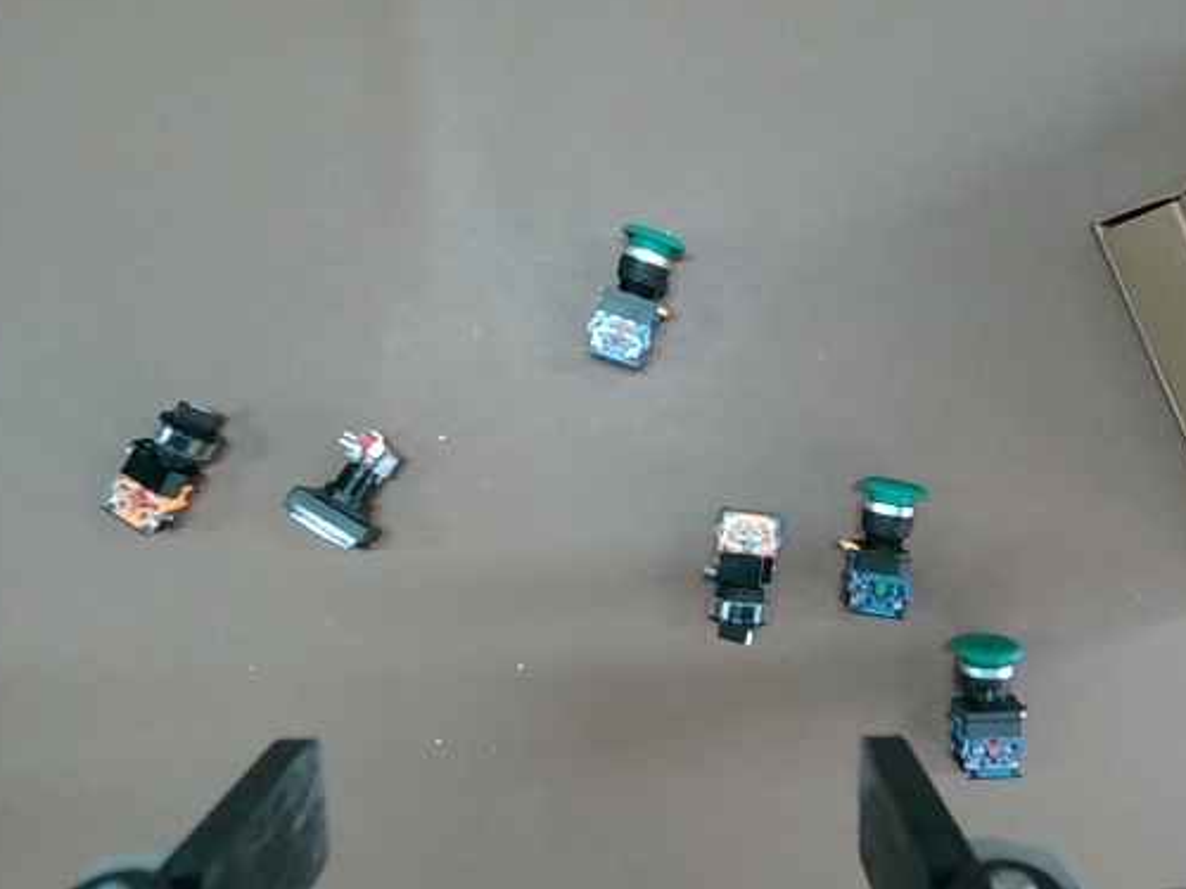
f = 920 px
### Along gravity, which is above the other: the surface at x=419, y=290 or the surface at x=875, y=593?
the surface at x=875, y=593

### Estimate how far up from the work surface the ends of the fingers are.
38.3 centimetres

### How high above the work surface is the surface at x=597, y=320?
2.4 centimetres

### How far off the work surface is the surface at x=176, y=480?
2.7 centimetres

